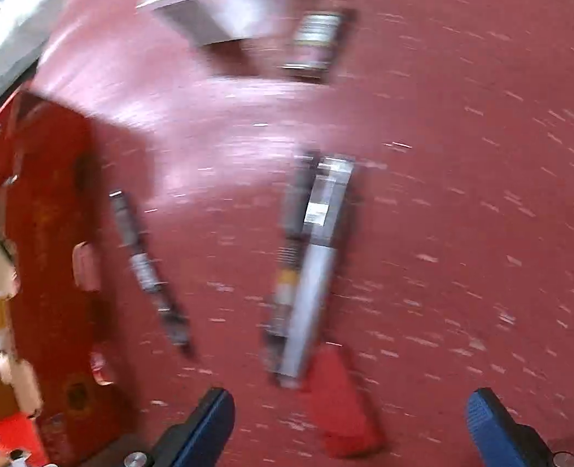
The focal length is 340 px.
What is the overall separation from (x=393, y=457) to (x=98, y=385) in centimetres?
24.6

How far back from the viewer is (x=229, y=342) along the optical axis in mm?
225

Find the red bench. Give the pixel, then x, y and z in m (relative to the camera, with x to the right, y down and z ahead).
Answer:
(510, 199), at (0.140, -0.028, 0.183)

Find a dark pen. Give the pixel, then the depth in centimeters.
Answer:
(150, 274), 24.4 centimeters

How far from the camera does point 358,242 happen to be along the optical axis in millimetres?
207

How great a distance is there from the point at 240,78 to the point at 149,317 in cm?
19.3

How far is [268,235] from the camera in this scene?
0.223m

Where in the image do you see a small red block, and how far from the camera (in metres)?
(342, 406), 0.195 metres

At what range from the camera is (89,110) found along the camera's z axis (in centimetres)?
29.1

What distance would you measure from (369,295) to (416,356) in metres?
0.049

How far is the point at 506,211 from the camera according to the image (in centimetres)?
18.3

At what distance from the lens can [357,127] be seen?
0.213 m

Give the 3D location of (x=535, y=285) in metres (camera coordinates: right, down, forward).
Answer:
(0.158, 0.027, 0.174)

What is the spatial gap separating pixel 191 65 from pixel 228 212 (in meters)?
0.139

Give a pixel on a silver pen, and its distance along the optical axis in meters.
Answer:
[311,274], 0.202 meters

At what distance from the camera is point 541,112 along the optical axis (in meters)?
0.181

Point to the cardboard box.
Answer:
(50, 231)

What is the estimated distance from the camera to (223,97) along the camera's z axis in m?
0.243

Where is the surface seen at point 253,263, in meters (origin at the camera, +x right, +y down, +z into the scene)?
(-0.022, 0.019, 0.224)

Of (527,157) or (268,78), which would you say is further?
(268,78)

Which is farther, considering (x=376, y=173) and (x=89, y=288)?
(x=89, y=288)

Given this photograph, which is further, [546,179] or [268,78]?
[268,78]
